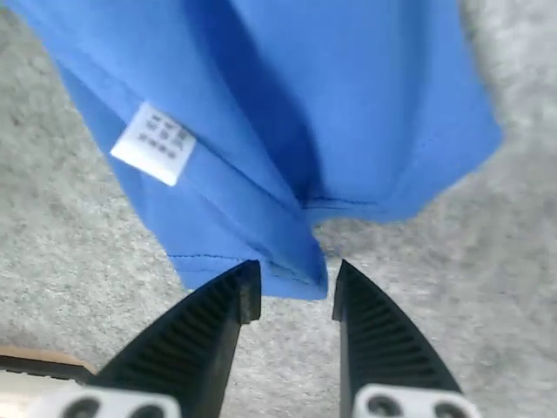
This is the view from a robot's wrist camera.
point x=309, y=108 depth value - 121 mm
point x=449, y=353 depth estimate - 176 mm
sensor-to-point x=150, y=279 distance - 175 mm
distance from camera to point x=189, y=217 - 145 mm
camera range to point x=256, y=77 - 117 mm
